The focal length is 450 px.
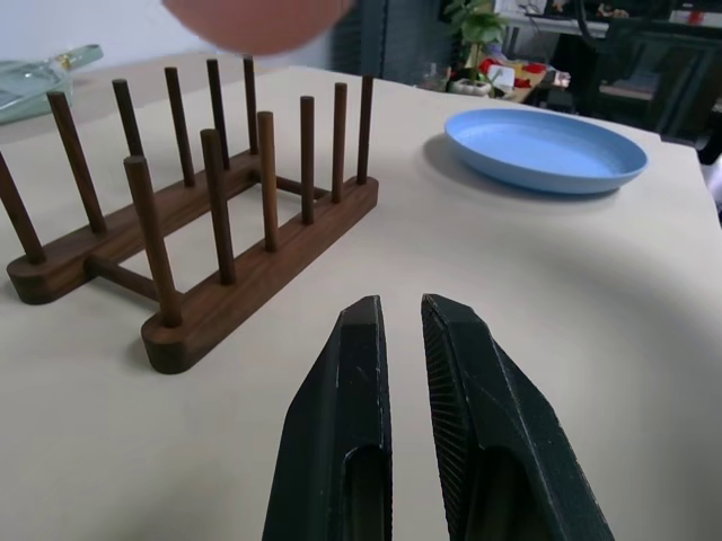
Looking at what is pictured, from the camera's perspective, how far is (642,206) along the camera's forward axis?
0.394m

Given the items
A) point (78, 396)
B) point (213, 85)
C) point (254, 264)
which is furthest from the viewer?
point (213, 85)

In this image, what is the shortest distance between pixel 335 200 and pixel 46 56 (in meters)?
0.553

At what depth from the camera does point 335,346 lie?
78 millimetres

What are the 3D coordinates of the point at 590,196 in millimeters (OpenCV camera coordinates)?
(207, -69, 400)

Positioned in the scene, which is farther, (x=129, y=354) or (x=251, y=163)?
(x=251, y=163)

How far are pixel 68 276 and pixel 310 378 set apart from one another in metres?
0.228

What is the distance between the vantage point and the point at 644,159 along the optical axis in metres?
0.417

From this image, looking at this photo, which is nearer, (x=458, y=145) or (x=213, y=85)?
(x=213, y=85)

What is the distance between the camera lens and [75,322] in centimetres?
22.8

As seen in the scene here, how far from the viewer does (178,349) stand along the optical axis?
199 millimetres

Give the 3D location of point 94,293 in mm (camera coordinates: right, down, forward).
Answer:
(-149, 12, 248)

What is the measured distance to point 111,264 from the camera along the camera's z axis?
252 millimetres

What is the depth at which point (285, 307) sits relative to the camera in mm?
250

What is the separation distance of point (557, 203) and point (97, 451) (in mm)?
370

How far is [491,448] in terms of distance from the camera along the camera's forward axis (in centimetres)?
6.0

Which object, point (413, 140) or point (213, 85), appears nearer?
point (213, 85)

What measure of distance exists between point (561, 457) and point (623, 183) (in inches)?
15.66

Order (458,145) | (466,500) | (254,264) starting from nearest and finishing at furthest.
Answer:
(466,500) < (254,264) < (458,145)

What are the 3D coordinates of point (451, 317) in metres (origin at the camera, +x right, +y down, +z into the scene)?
(0.017, 0.008, 0.084)

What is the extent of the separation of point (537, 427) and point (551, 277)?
0.813ft

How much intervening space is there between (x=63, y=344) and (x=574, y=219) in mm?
361

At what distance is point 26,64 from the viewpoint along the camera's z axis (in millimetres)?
527
